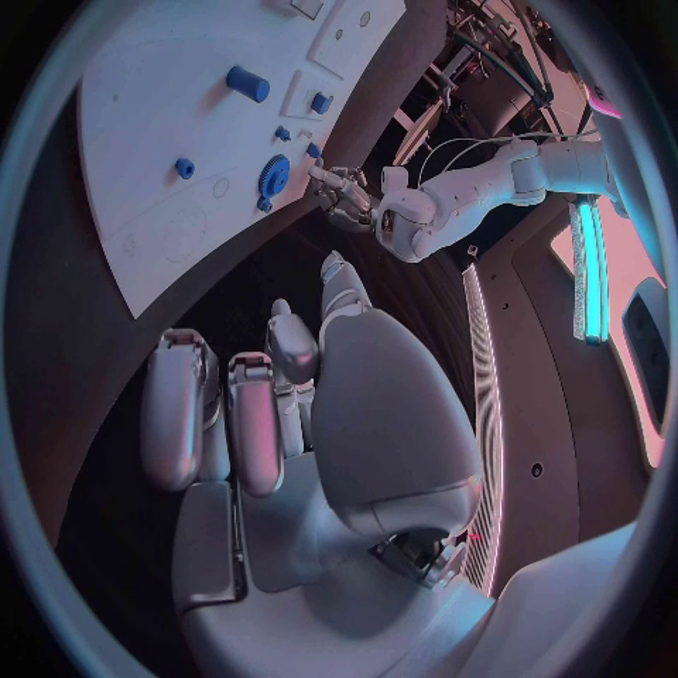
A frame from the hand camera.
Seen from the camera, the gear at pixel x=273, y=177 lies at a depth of 24 cm.
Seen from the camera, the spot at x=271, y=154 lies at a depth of 21 cm.
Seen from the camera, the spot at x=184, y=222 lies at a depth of 16 cm.
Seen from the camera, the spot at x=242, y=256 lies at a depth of 37 cm.
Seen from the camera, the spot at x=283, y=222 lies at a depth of 44 cm.
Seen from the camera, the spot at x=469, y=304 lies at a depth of 209 cm.
